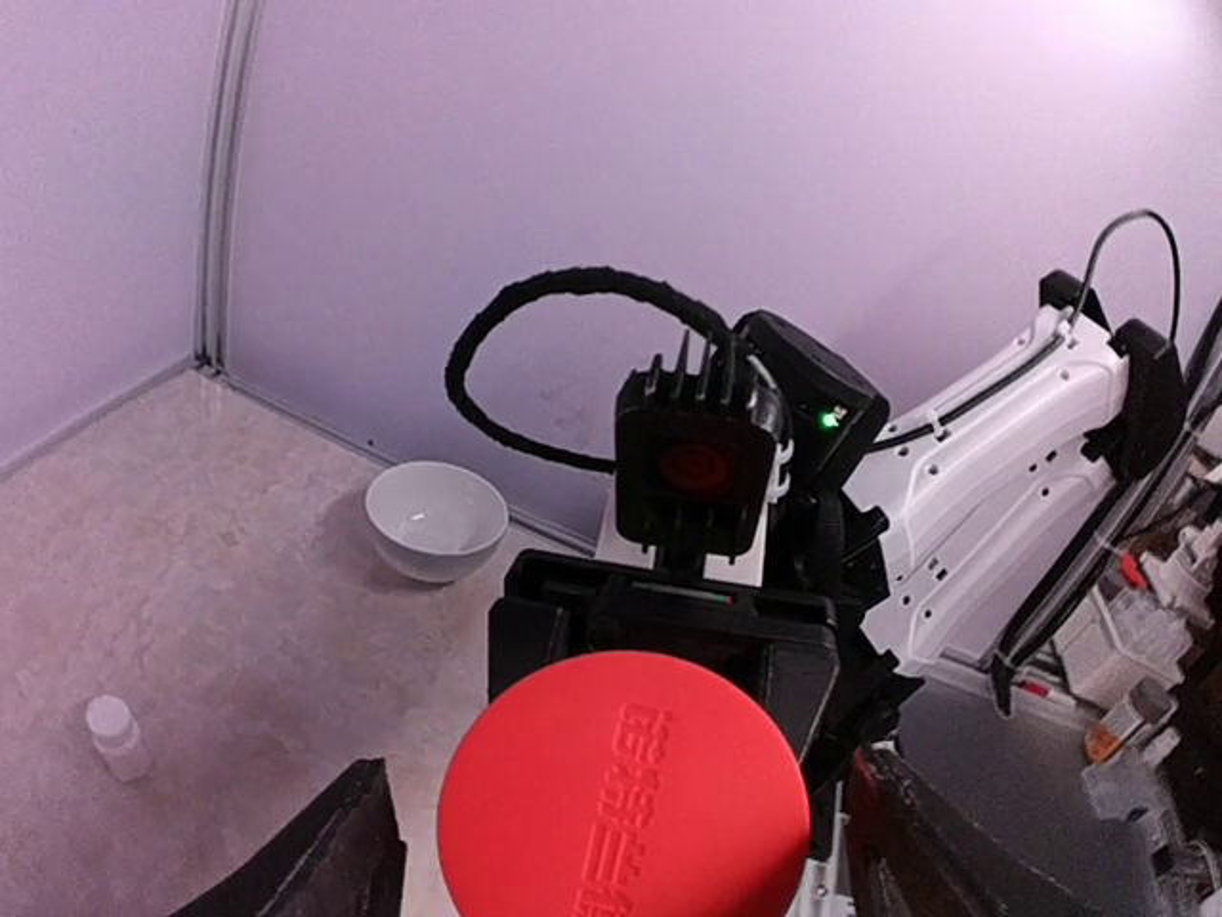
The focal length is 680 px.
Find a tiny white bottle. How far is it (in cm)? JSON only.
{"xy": [111, 725], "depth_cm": 29.7}
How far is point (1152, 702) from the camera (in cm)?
52.5
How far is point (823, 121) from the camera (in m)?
0.482
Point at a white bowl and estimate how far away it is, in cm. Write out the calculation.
Position in the image: (440, 516)
Endpoints: (371, 521), (506, 521)
Apparent size = 506 - 371 = 135 px
True size ≈ 11.4 cm
Depth = focal length × true size / apparent size = 680 × 11.4 / 135 = 57.4 cm
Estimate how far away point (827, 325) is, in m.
0.562
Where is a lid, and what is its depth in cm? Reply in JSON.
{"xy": [621, 784], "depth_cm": 8.1}
